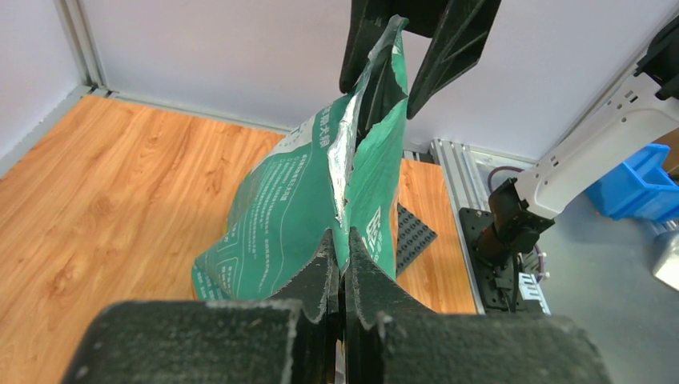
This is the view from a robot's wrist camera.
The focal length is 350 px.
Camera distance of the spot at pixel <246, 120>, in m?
0.757

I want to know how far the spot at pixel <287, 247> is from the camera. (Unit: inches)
7.1

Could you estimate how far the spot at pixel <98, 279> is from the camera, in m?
0.422

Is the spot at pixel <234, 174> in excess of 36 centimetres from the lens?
Yes

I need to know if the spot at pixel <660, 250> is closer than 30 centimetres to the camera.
No

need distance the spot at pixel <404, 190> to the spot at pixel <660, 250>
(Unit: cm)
56.8

